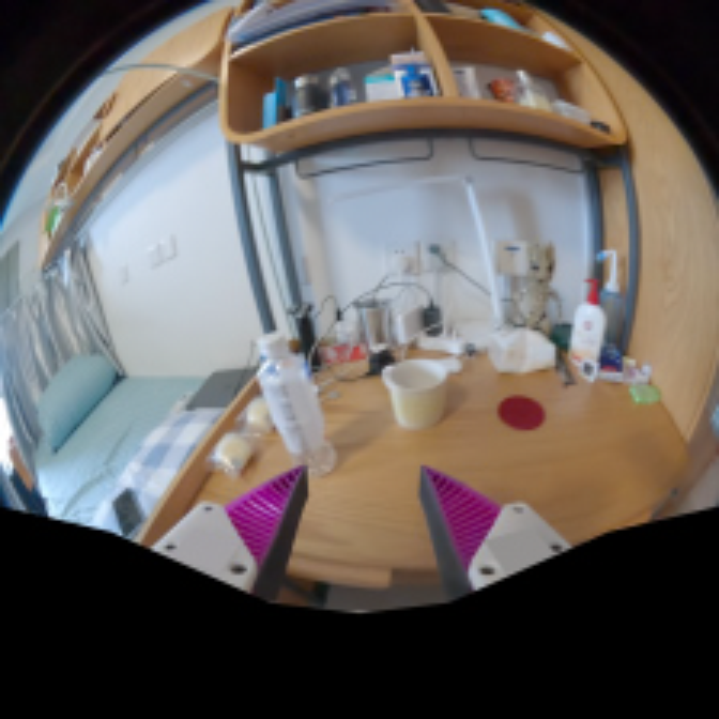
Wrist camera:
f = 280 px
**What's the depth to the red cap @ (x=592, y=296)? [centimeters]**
45.8 centimeters

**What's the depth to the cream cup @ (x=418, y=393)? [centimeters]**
43.2 centimeters

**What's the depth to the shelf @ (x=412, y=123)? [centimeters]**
37.2 centimeters

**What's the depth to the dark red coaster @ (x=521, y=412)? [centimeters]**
44.4 centimeters

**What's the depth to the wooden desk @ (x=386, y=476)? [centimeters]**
38.7 centimeters

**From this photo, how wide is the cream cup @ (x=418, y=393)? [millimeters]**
98 millimeters

